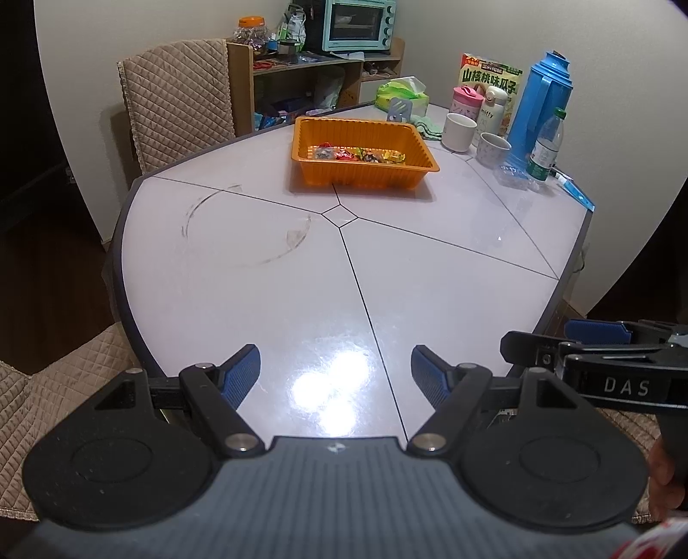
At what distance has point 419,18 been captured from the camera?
120.6 cm

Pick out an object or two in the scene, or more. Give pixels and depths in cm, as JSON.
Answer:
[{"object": "orange tray", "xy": [300, 142], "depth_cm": 60.0}, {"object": "pale table", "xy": [257, 301], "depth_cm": 42.1}]

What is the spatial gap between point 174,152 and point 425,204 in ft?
3.428

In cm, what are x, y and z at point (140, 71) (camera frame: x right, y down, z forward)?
(-70.3, -72.5, 83.1)

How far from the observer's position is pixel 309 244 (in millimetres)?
498

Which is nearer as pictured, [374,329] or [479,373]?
[479,373]

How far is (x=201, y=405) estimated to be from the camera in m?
0.072

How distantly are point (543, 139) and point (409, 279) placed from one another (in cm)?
53.0

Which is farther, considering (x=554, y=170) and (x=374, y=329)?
(x=554, y=170)

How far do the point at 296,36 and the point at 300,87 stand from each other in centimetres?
35.9

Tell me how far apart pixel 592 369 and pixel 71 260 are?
6.545ft

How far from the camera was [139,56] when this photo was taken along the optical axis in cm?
79.3

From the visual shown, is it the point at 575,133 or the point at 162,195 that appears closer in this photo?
the point at 162,195

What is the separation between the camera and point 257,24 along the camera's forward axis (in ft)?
3.439

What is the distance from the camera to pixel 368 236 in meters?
0.519

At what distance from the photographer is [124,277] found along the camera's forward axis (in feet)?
1.383

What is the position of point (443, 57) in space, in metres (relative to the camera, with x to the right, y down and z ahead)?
(0.536, -1.062, 1.267)

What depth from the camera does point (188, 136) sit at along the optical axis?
1125 millimetres
